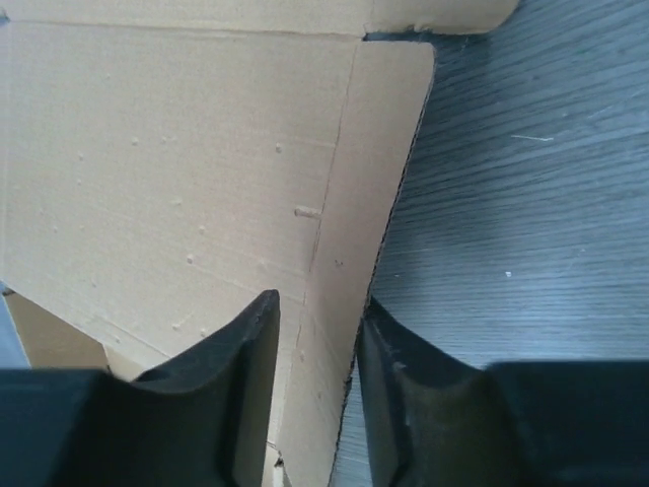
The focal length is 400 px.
Question: Compare the spot at x=190, y=281 with the spot at x=79, y=281: which one is closer to the camera?
Answer: spot at x=190, y=281

Question: Compare the spot at x=313, y=52 with the spot at x=160, y=235: which one is closer to the camera?
Answer: spot at x=313, y=52

Question: Compare the spot at x=403, y=121 with the spot at x=284, y=102: which one is closer to the camera?
Answer: spot at x=403, y=121

Question: Give the depth of the spot at x=299, y=215 relative to the camera. Use cm. Roughly is fine.
Answer: 16

Question: Kindly provide the distance between the spot at x=160, y=235 and the spot at x=403, y=121. Use cm. Roughly is fine.
Answer: 14

Question: Could you tell me how far apart the spot at x=284, y=102 and the spot at x=313, y=52 really are, in cm? Roughly is fine.
Answer: 2

